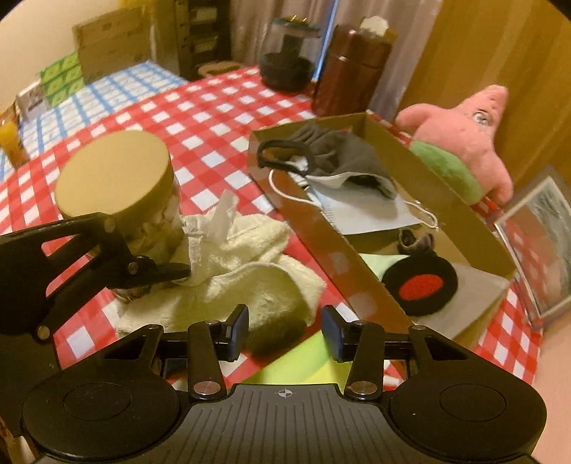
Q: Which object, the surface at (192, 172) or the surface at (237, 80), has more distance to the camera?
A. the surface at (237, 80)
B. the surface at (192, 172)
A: A
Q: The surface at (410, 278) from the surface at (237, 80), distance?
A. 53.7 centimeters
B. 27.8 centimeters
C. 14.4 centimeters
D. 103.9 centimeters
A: A
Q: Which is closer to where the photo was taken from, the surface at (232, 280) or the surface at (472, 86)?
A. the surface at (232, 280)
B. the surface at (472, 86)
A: A
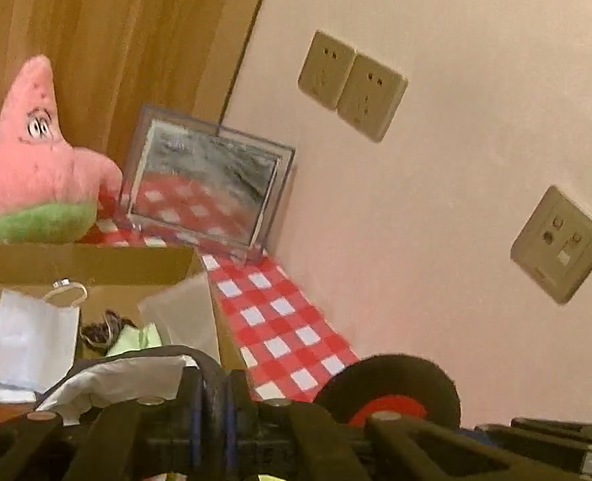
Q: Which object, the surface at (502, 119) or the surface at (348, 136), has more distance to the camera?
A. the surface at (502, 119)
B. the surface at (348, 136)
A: B
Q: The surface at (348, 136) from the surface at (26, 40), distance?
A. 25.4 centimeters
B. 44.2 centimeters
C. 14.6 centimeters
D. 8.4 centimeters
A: B
